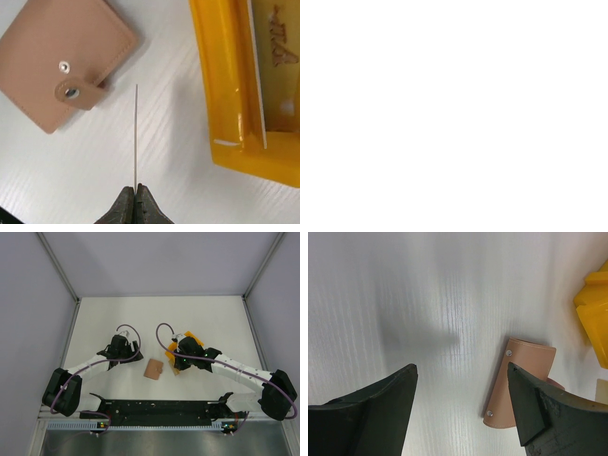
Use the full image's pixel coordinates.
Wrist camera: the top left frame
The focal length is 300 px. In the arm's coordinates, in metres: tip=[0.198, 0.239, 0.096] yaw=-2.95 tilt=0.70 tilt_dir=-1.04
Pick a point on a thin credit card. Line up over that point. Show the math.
Thin credit card: pixel (134, 129)
Going straight down, the gripper lands at: (168, 154)
Error right in the image ≈ -0.026 m
Error up in the image ≈ 0.017 m
Image right, in the arm's axes = (cos(yaw), sin(yaw)) = (cos(-2.95), sin(-2.95)) = (-0.982, -0.190)
Image up, in the arm's axes = (-sin(yaw), cos(yaw)) = (0.190, -0.982)
Move = error right × image right + error up × image up = -0.026 × (-0.982, -0.190) + 0.017 × (0.190, -0.982) = (0.029, -0.012) m
New position = tip + move = (0.198, 0.239) + (0.029, -0.012) = (0.227, 0.227) m
Distance to move = √(0.029² + (-0.012)²) = 0.031 m
Lined up before moving (within 0.02 m)? 0.031 ≥ 0.02, so no
